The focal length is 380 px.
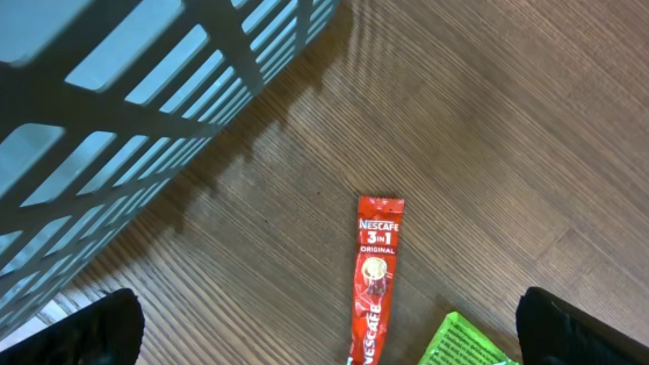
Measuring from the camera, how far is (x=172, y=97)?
141 mm

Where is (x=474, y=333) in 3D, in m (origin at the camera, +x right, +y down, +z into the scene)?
(0.114, 0.114, 0.285)

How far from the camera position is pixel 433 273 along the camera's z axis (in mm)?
294

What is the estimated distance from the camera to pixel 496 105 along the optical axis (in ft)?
0.96

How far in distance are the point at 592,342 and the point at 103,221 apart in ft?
0.73

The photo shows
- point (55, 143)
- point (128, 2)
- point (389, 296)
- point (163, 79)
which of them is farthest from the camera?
point (389, 296)

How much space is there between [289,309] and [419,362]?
0.349ft

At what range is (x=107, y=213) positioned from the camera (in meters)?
0.20

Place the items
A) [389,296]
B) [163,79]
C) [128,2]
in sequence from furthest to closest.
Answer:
[389,296] → [163,79] → [128,2]

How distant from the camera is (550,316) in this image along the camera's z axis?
0.08 m

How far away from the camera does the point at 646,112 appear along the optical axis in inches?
11.63

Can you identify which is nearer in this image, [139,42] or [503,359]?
[139,42]

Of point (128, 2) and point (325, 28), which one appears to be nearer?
point (128, 2)

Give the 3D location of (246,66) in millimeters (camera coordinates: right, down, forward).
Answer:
(-39, -58, 189)

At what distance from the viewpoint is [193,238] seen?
289 mm

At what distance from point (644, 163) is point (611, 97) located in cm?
6.1

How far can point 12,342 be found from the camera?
0.947ft

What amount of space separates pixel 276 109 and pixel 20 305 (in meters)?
0.20

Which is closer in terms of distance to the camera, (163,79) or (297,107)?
(163,79)

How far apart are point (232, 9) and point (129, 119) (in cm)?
5.0

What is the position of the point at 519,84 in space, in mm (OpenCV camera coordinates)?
(154, -78, 292)

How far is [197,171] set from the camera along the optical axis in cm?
28.8

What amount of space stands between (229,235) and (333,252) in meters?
0.08
